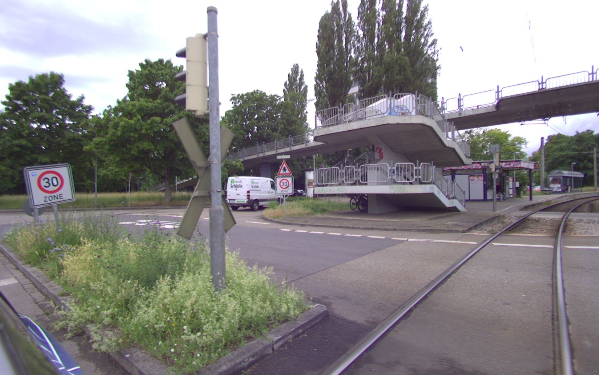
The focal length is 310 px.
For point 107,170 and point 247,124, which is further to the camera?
point 107,170

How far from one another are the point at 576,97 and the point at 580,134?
76.5 m

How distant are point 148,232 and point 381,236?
27.7ft

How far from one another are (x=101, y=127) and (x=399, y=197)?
24144 mm

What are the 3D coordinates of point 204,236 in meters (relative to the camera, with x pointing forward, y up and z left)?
(10.55, -1.65, 3.07)

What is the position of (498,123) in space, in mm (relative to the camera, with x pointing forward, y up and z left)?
(19264, 3798, -12608)

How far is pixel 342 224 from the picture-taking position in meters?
12.7

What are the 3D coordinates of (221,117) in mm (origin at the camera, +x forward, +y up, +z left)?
(3355, 723, 788)

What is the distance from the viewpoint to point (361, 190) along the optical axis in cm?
1389

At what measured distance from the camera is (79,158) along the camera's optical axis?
32214 mm

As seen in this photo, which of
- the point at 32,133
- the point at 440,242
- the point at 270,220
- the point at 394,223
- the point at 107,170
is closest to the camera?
the point at 440,242

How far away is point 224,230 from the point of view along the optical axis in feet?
38.9

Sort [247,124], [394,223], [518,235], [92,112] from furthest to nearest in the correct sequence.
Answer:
1. [247,124]
2. [92,112]
3. [394,223]
4. [518,235]

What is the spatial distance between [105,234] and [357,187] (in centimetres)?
1004

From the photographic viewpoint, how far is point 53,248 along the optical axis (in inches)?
253

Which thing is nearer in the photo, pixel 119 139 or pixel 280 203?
pixel 280 203

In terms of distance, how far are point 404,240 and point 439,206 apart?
7.39 m

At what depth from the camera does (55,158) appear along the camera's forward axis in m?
27.6

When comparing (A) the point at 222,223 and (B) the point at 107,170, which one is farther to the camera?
(B) the point at 107,170

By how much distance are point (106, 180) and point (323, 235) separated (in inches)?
2414

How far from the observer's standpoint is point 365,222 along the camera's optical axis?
1306 centimetres

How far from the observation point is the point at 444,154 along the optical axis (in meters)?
16.5

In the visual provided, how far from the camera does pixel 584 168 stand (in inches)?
2814
